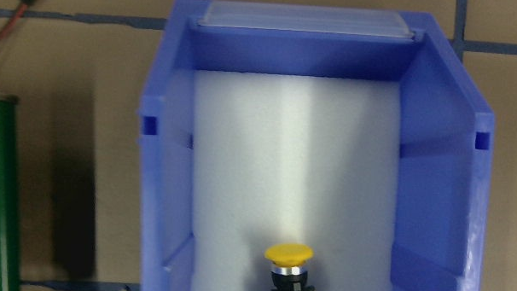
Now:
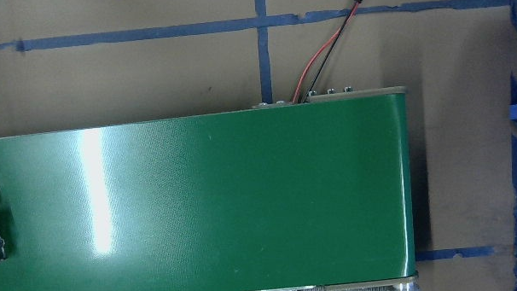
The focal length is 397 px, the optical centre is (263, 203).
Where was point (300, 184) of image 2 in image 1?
out of view
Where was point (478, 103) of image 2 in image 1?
hidden
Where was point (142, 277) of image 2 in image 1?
out of view
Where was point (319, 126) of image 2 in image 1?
out of view
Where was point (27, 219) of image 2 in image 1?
out of view
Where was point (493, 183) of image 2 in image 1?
hidden
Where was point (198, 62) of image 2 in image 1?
out of view
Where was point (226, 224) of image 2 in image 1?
out of view
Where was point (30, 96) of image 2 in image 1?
out of view
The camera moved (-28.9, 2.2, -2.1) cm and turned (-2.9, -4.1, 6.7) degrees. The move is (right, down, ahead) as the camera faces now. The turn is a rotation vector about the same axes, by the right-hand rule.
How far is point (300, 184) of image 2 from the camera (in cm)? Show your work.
Match in image 1: out of view, so can't triangulate
Depth by eye ≈ 32.5 cm
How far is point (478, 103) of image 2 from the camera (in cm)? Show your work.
Match in image 1: hidden, so can't triangulate
Depth by eye ≈ 38.2 cm
